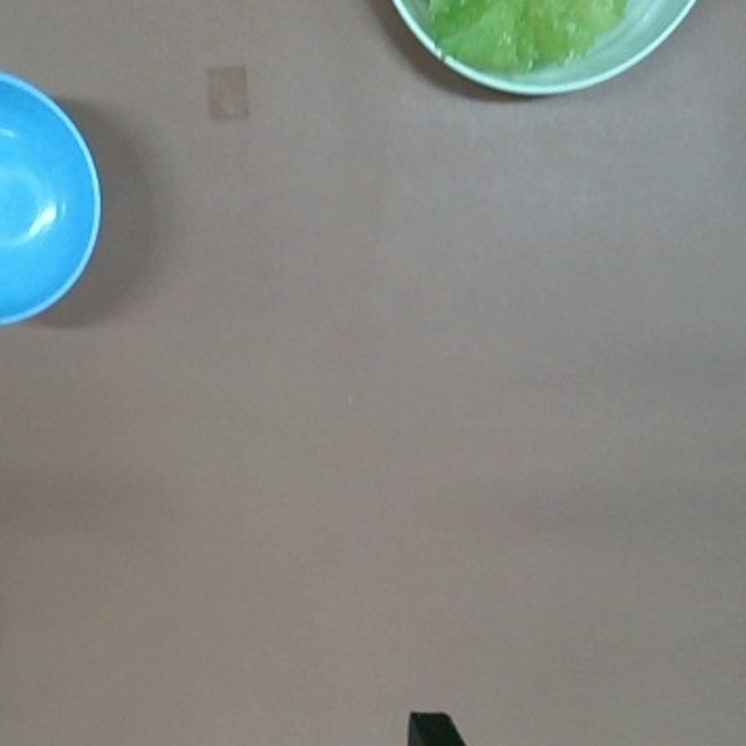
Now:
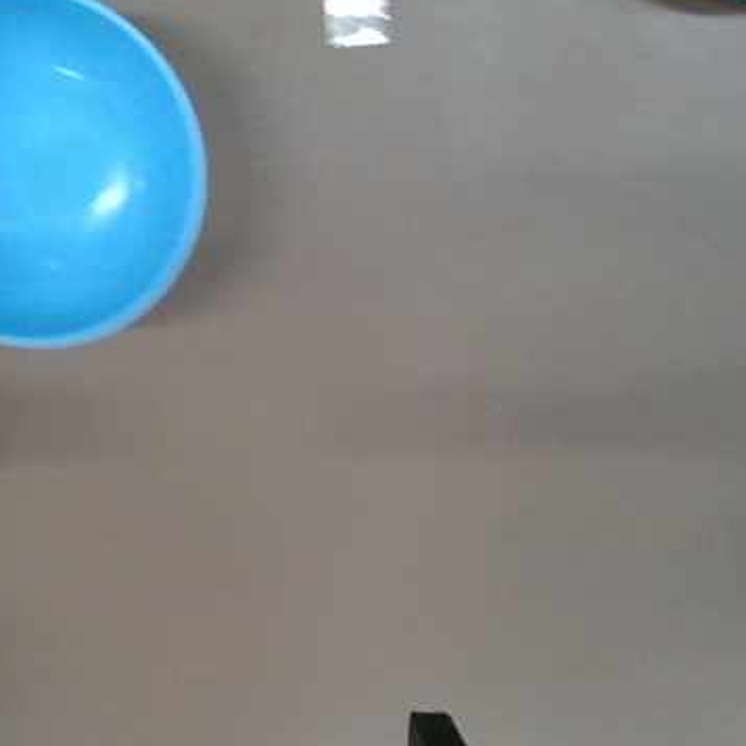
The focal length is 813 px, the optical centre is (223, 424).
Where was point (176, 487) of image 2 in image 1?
[96, 461]
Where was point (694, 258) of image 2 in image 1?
[505, 284]
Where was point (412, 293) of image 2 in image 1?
[280, 307]
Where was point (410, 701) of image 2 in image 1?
[300, 666]
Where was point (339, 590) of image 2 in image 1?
[233, 558]
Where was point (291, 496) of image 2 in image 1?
[189, 472]
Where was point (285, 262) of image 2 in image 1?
[179, 280]
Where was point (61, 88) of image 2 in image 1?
[10, 147]
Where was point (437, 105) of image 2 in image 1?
[291, 164]
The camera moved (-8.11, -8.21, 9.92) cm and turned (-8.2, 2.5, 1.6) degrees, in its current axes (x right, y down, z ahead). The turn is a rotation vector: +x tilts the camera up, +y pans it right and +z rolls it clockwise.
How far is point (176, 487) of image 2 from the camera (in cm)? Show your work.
Match in image 1: (96, 461)
Lens distortion: small
With the camera's turn undone = (96, 461) rotated by (8.2, -2.5, -1.6) degrees = (58, 348)
Disparity in y = 348 - 487 = -139 px
Pixels from centre = 348 - 424 = -76 px
Depth = (focal length · move down - pixels from centre · move ahead) / disparity = (813 · (-8.21) - (-76) · 9.92) / (-139) = (-6674.73 - (-753.92)) / (-139) = -5920.81 / (-139) = 42.6 cm
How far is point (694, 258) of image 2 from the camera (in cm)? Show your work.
Match in image 1: (505, 284)
Lens distortion: small
With the camera's turn undone = (505, 284) rotated by (8.2, -2.5, -1.6) degrees = (469, 156)
Disparity in x = 469 - 694 = -225 px
Pixels from centre = 469 - 223 = 246 px
Depth = (focal length · move right - pixels from centre · move ahead) / disparity = (813 · (-8.11) - 246 · 9.92) / (-225) = (-6593.43 - 2440.32) / (-225) = -9033.75 / (-225) = 40.1 cm
